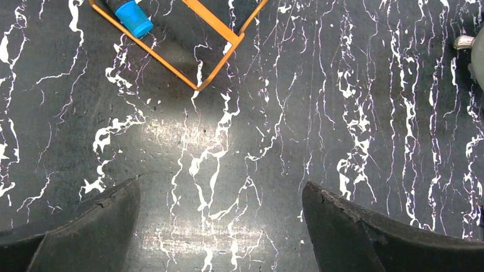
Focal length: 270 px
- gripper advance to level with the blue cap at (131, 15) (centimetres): 22
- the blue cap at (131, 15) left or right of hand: left
